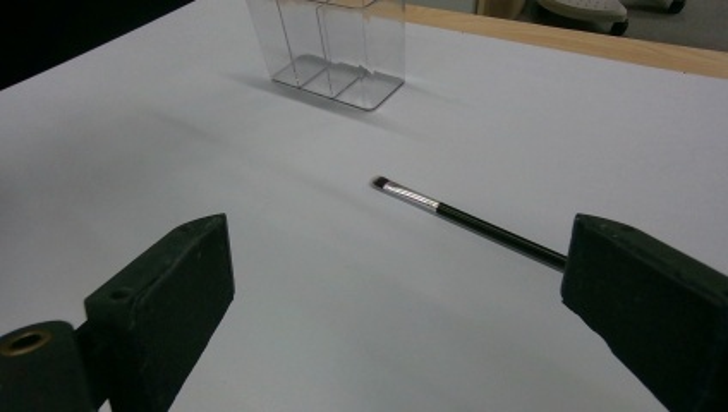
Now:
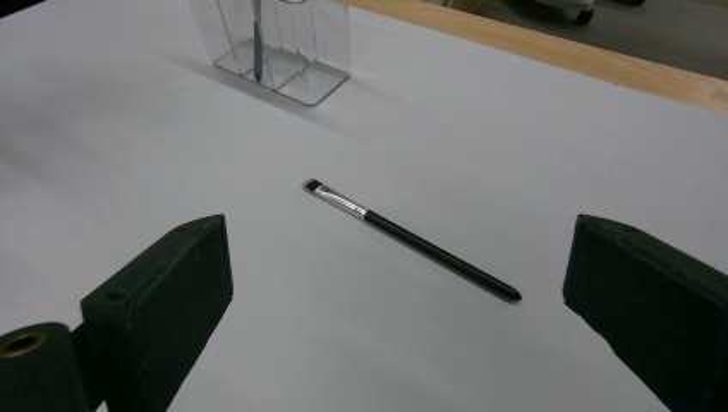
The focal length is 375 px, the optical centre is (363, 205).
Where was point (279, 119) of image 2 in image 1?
[339, 124]
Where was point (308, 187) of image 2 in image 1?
[376, 184]
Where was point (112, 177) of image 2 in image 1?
[186, 183]
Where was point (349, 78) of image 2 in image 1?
[404, 83]
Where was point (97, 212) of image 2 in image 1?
[174, 214]
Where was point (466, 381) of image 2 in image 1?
[566, 370]
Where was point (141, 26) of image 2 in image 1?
[202, 51]
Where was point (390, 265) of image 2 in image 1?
[468, 255]
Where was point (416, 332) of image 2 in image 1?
[504, 320]
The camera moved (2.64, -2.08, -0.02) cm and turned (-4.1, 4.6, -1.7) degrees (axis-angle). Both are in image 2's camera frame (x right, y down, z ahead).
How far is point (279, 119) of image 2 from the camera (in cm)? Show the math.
In image 1: (339, 124)
Lens distortion: small
Without the rotation = (339, 124) rotated by (4.1, -4.6, 1.7) degrees = (311, 93)
Disparity in x = 311 − 279 = 32 px
Pixels from centre = 311 − 363 = -52 px
Depth = (focal length × move right − pixels from centre × move ahead) / disparity = (375 × 2.64 − (-52) × (-0.02)) / 32 = (990 − 1.04) / 32 = 988.96 / 32 = 30.9 cm
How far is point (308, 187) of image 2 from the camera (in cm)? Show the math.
In image 1: (376, 184)
Lens distortion: small
Without the rotation = (376, 184) rotated by (4.1, -4.6, 1.7) degrees = (347, 157)
Disparity in x = 347 − 308 = 39 px
Pixels from centre = 347 − 363 = -16 px
Depth = (focal length × move right − pixels from centre × move ahead) / disparity = (375 × 2.64 − (-16) × (-0.02)) / 39 = (990 − 0.32) / 39 = 989.68 / 39 = 25.4 cm
